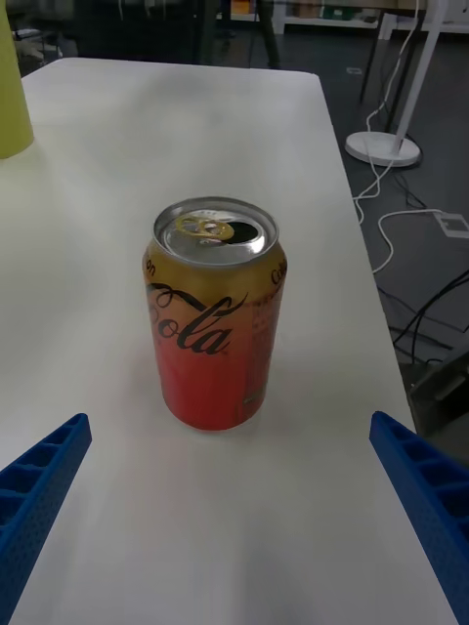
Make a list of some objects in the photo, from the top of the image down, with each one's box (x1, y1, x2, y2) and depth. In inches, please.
1. black cable: [377, 57, 424, 167]; 138.0 in
2. white power socket: [346, 67, 362, 75]; 153.8 in
3. white round stand base: [345, 131, 420, 167]; 95.5 in
4. black cable: [393, 171, 428, 209]; 81.5 in
5. red gold soda can: [143, 197, 286, 430]; 6.0 in
6. black cable: [377, 285, 469, 333]; 59.8 in
7. black cable: [388, 325, 453, 351]; 53.5 in

